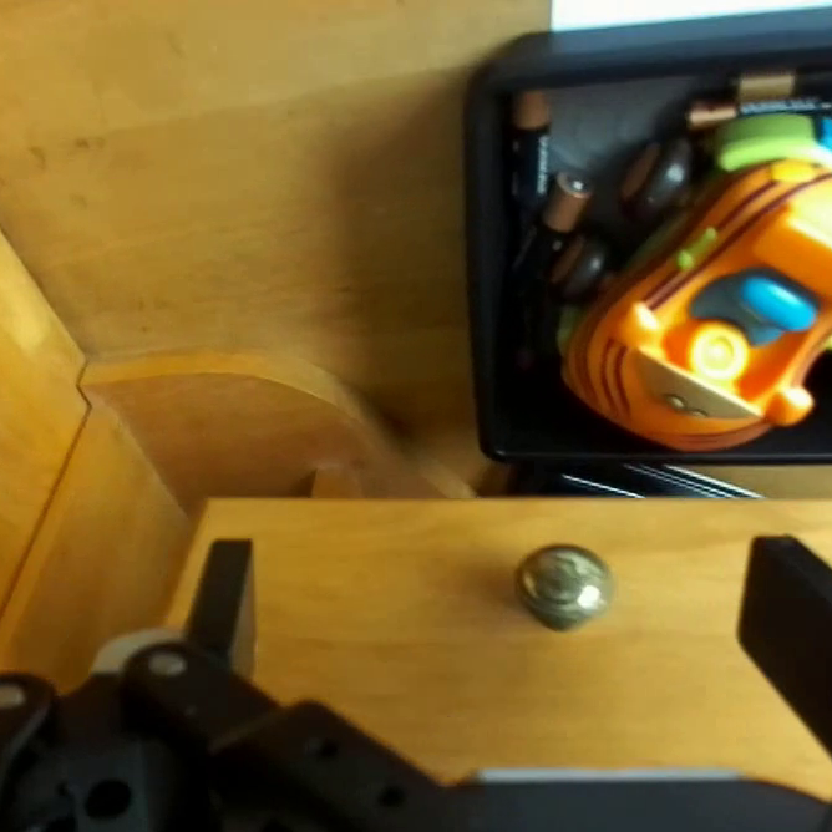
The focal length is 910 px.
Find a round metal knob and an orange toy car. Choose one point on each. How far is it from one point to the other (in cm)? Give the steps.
Round metal knob: pixel (573, 595), depth ≈ 20.4 cm
Orange toy car: pixel (779, 263), depth ≈ 26.3 cm
Difference across the image ≈ 11.4 cm
Depth difference = 26.3 − 20.4 = 5.9 cm
Total distance = √(difference across the image² + depth difference²) = √(11.4² + 5.9²) = 12.8 cm
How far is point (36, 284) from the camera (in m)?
0.399
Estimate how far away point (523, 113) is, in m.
0.292
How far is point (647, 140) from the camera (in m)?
0.306
